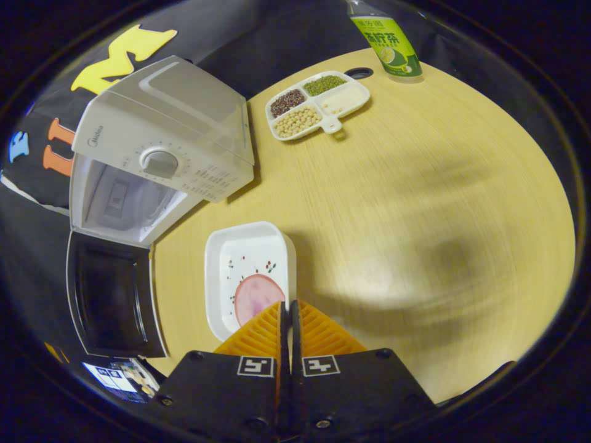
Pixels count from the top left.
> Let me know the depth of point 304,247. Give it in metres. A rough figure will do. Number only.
0.20
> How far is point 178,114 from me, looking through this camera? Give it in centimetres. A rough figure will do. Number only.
15
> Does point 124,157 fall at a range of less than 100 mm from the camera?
no
